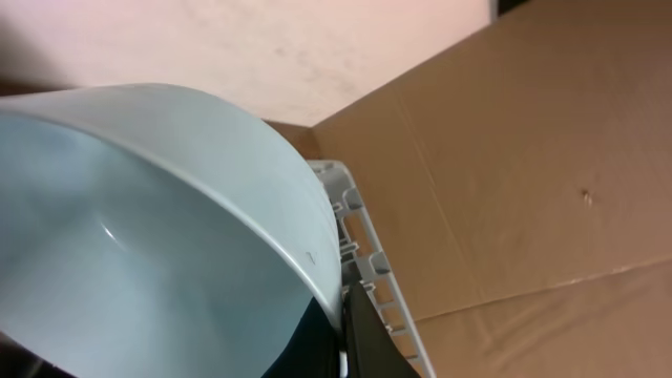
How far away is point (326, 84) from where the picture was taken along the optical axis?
0.503m

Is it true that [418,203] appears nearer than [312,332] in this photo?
No

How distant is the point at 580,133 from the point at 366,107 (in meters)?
0.326

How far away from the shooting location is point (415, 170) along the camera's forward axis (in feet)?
1.918

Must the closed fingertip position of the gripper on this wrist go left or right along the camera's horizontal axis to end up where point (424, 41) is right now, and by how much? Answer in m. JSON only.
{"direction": "right", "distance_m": 0.133}

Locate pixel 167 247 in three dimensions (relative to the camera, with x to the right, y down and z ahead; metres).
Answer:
(-0.074, 0.027, 0.151)

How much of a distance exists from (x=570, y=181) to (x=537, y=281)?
0.158 metres

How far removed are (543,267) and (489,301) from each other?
0.099 m

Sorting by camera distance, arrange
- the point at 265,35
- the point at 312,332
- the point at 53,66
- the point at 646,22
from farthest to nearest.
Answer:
the point at 646,22 → the point at 265,35 → the point at 53,66 → the point at 312,332

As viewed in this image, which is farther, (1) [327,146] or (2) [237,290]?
(1) [327,146]

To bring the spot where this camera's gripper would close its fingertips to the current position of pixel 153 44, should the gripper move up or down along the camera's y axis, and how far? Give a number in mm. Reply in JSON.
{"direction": "up", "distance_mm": 155}

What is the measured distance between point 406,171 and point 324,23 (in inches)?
12.12

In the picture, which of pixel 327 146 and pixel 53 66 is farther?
pixel 327 146

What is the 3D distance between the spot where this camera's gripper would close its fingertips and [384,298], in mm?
386

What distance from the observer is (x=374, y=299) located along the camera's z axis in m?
0.460

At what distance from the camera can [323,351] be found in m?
0.060

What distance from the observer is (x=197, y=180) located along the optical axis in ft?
0.211

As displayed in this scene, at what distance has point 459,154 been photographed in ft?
1.801

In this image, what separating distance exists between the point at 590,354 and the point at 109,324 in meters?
0.614

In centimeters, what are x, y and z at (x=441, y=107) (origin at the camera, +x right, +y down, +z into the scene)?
(17.7, -13.0, 55.5)

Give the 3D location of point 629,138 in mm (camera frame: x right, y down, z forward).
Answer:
(393, -65, 447)

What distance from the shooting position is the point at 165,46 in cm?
29.2

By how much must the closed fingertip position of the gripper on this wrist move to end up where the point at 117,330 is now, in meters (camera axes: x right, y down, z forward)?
(-0.087, 0.023, 0.042)

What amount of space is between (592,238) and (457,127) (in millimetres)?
247

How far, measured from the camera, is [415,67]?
1.869ft

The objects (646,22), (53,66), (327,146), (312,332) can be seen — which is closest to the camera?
(312,332)

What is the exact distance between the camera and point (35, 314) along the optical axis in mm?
119
